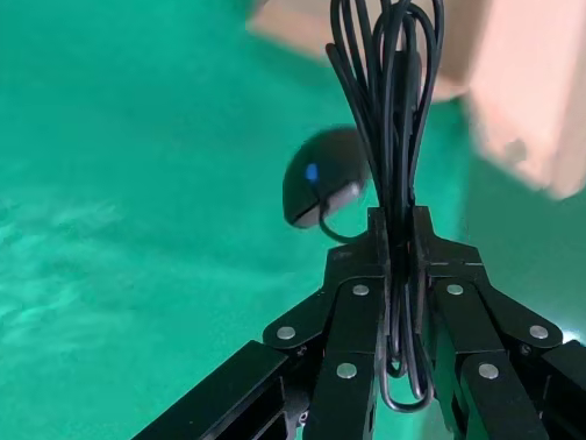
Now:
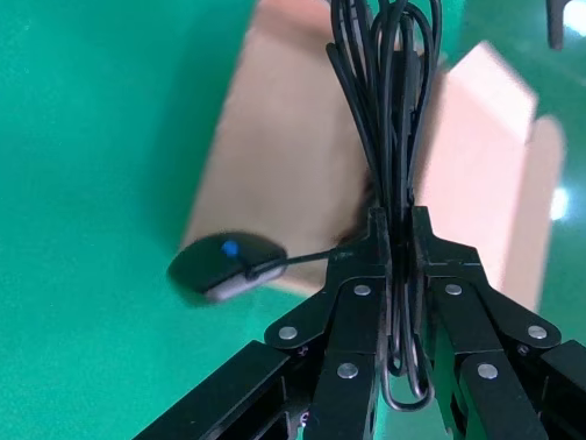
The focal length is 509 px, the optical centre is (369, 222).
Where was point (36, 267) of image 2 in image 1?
[118, 19]
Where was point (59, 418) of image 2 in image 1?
[147, 173]
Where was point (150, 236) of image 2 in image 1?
[225, 3]
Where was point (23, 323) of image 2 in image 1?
[109, 73]
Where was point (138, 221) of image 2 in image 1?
out of view
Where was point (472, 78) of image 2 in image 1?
out of view
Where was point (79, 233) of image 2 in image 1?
out of view
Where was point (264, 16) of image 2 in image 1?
out of view
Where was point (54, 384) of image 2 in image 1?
[140, 139]
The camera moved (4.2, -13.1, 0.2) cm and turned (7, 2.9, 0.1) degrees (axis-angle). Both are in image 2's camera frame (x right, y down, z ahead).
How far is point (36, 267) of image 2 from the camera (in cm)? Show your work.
Same point in image 1: (118, 19)
Lens distortion: small
With the camera's turn undone = (118, 19) rotated by (-7, -2.9, -0.1) degrees = (96, 84)
Shift in y = 84 − 267 = -183 px
Pixels from centre = 84 − 222 = -138 px
Depth = (focal length × move down − pixels from centre × move ahead) / shift = (509 × (-13.1) − (-138) × 0.2) / (-183) = (-6667.9 − (-27.6)) / (-183) = -6640.3 / (-183) = 36.3 cm
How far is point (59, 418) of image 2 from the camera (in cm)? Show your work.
Same point in image 1: (147, 173)
Lens distortion: small
With the camera's turn undone = (147, 173) rotated by (-7, -2.9, -0.1) degrees = (117, 235)
Shift in y = 235 − 418 = -183 px
Pixels from centre = 235 − 222 = 13 px
Depth = (focal length × move down − pixels from centre × move ahead) / shift = (509 × (-13.1) − 13 × 0.2) / (-183) = (-6667.9 − 2.6) / (-183) = -6670.5 / (-183) = 36.5 cm
